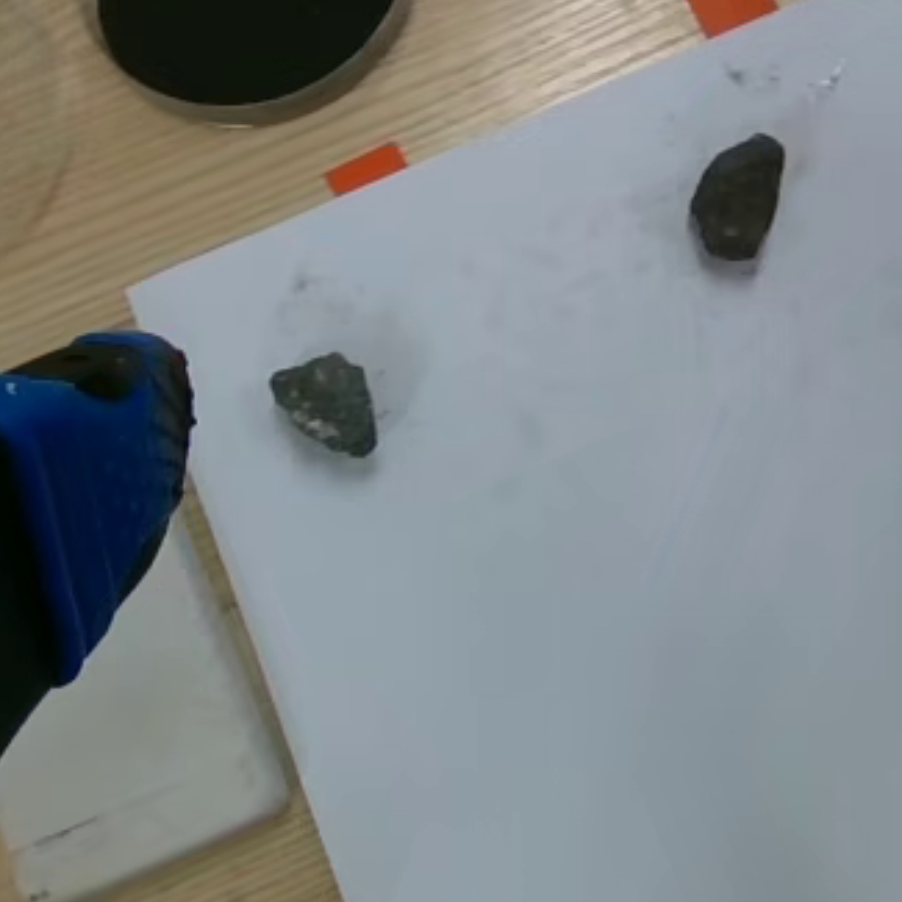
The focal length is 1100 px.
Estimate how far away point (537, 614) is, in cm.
25.2
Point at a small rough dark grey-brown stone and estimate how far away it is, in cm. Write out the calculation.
Location: (326, 398)
Edges: (310, 359), (342, 454)
Size in pixels = sqrt((342 - 310)^2 + (454 - 359)^2) = 100 px
Actual size ≈ 2.3 cm
Depth = focal length * actual size / size in pixels = 1100 * 2.3 / 100 = 25.3 cm
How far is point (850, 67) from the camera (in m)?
0.27
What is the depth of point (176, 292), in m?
0.27
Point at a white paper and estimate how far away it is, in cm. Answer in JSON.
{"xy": [659, 728], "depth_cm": 24.5}
